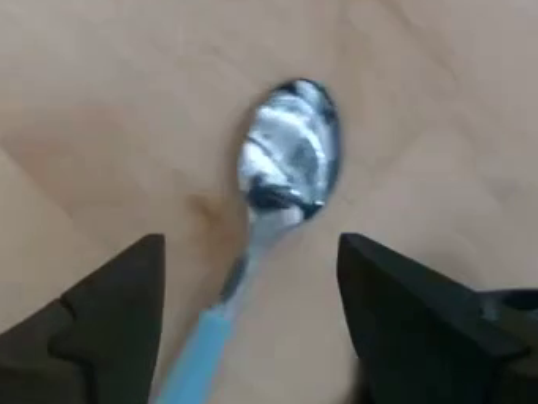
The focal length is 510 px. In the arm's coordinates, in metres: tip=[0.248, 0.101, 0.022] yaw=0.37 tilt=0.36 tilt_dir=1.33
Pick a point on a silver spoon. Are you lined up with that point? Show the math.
Silver spoon: pixel (291, 149)
Where the gripper would land: (218, 225)
Error right in the picture ≈ 0.019 m
Error up in the picture ≈ 0.021 m
Picture right, in the arm's axes = (cos(yaw), sin(yaw)) = (cos(0.37), sin(0.37)) = (0.932, 0.362)
Picture up, in the arm's axes = (-sin(yaw), cos(yaw)) = (-0.362, 0.932)
Move = error right × picture right + error up × picture up = 0.019 × (0.932, 0.362) + 0.021 × (-0.362, 0.932) = (0.010, 0.026) m
Goal = tip + move = (0.248, 0.101) + (0.010, 0.026) = (0.258, 0.127) m
Length of the move = √(0.010² + 0.026²) = 0.028 m
Lined up (within 0.02 m)? 0.028 ≥ 0.02, so no
